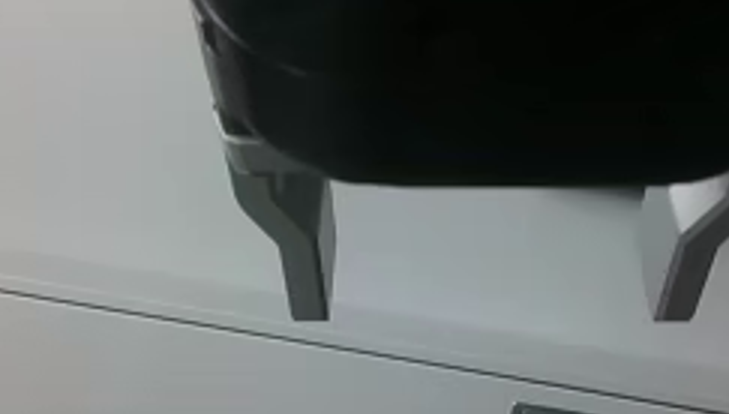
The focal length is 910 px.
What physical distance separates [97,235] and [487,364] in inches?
26.44

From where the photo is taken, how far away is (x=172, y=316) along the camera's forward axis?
1.180 m

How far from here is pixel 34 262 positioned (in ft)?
4.486

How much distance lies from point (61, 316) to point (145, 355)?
11.7 centimetres

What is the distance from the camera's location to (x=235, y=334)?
1168 mm

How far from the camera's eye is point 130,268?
4.773 feet

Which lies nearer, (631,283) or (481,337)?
(481,337)

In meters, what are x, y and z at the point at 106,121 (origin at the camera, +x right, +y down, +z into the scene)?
(-0.402, -0.132, 1.467)

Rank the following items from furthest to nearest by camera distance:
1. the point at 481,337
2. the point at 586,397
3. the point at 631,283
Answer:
the point at 631,283, the point at 481,337, the point at 586,397

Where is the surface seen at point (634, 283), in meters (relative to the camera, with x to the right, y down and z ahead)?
(0.426, 0.121, 1.413)

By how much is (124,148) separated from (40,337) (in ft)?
1.249

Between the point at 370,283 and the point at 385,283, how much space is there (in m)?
0.024

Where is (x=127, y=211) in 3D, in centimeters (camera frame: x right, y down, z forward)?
(-37.1, 0.8, 146.2)

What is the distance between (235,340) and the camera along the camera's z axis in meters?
1.168

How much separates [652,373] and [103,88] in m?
0.937

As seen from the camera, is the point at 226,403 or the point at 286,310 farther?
the point at 286,310

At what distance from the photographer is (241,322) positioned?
118.2 centimetres

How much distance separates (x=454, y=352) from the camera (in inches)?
45.86

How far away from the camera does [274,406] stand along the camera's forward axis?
1.164m

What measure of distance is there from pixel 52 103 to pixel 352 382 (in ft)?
2.245

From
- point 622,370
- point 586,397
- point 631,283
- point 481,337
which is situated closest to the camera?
point 586,397

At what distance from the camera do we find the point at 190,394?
3.845ft
